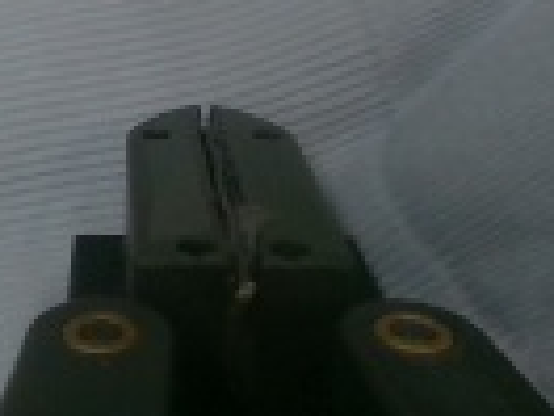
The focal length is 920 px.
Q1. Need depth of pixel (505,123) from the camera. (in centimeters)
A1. It's about 10.3 cm away.

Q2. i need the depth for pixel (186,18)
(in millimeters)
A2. I'd estimate 112 mm.

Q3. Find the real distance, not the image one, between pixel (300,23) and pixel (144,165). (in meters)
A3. roughly 0.033 m

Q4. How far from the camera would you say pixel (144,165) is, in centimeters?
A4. About 9.1 cm.

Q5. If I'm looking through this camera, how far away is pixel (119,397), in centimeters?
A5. Looks like 6.5 cm.

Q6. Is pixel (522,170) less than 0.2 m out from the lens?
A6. Yes

